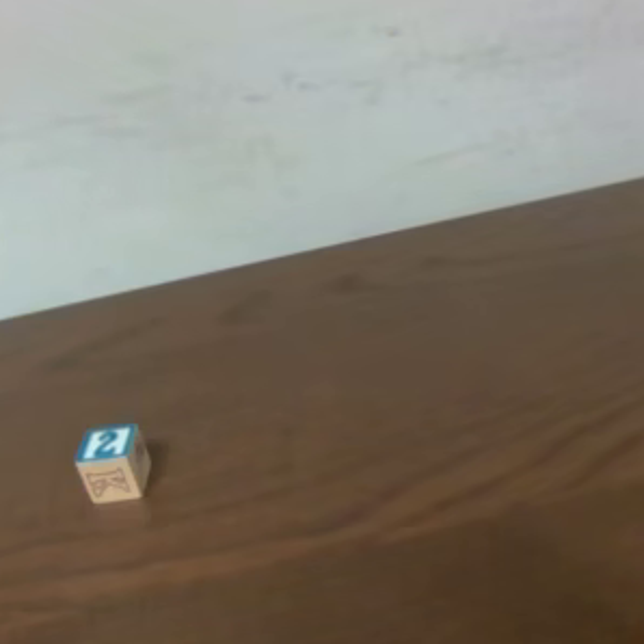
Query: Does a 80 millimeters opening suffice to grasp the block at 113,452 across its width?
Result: Yes
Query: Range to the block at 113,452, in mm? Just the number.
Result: 371
